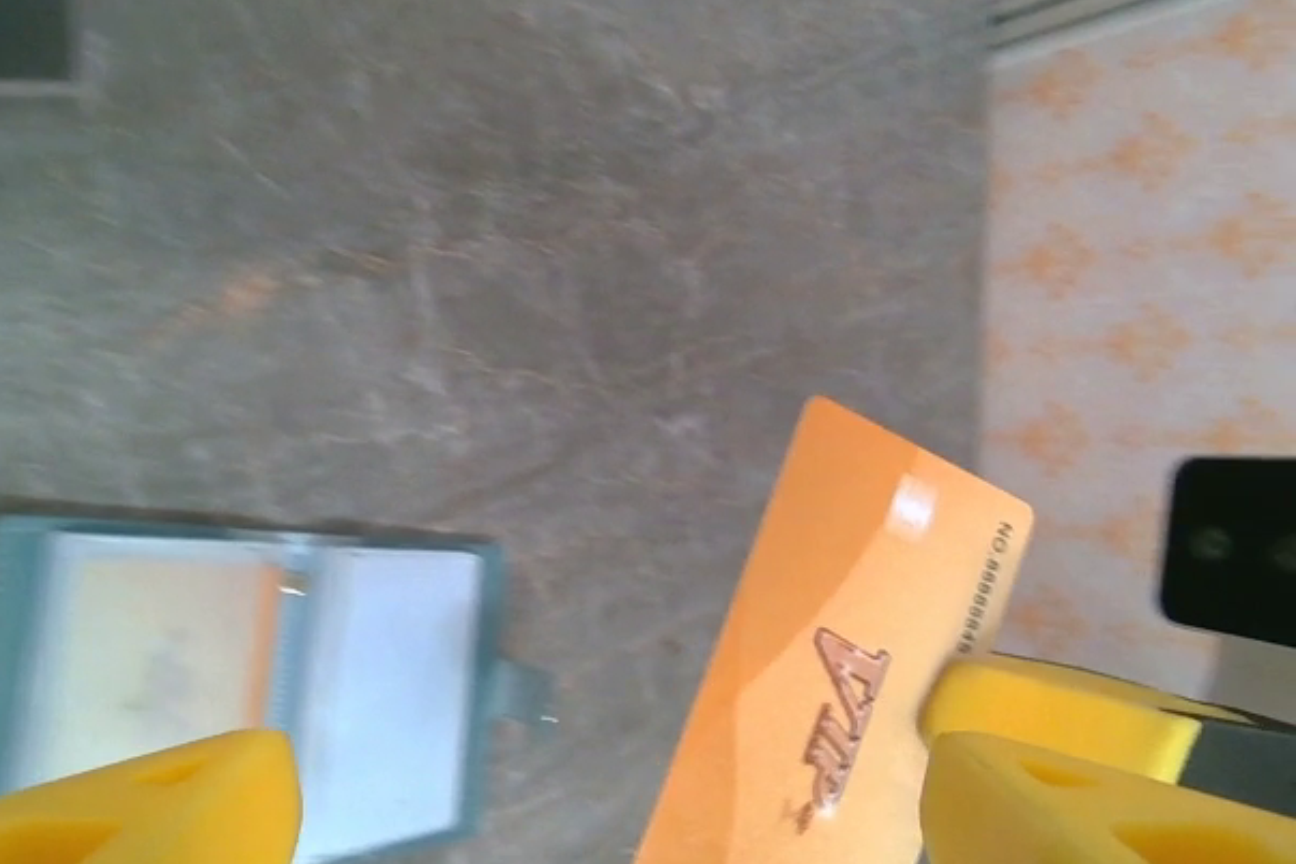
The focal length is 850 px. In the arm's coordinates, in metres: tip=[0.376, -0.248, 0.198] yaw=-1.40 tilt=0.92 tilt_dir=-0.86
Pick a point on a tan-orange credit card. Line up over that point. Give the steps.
Tan-orange credit card: at (783, 832)
Spot straight below the gripper: (100, 590)
Offset right in the image ~ 0.049 m
Offset up in the image ~ -0.027 m
Image right, in the arm's axes = (cos(yaw), sin(yaw)) = (cos(-1.40), sin(-1.40)) = (0.170, -0.985)
Image up, in the arm's axes = (-sin(yaw), cos(yaw)) = (0.985, 0.170)
Move = offset right * image right + offset up * image up = 0.049 * (0.170, -0.985) + (-0.027) * (0.985, 0.170) = (-0.018, -0.053) m
Target = tip + move = (0.376, -0.248) + (-0.018, -0.053) = (0.358, -0.301) m
Distance to move = sqrt((-0.018)**2 + (-0.053)**2) = 0.056 m
Lined up to begin with (within 0.02 m)? 0.056 >= 0.02, so no
